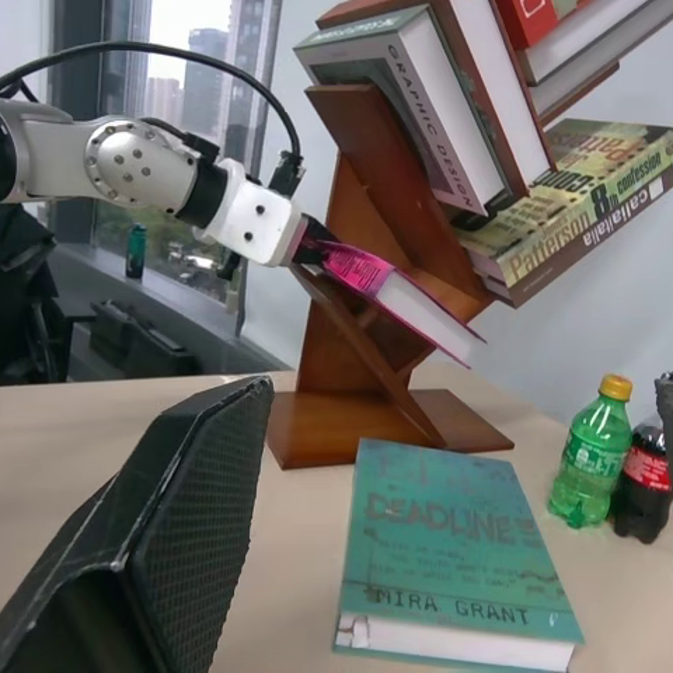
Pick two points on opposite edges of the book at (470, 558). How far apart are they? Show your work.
Physical size ≈ 16.0 cm
Endpoints: (349, 544), (555, 568)
Size in the image = √((555 − 349)² + (568 − 544)²) = 207 px
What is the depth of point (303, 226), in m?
0.42
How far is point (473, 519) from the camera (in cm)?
47.0
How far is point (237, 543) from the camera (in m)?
0.09
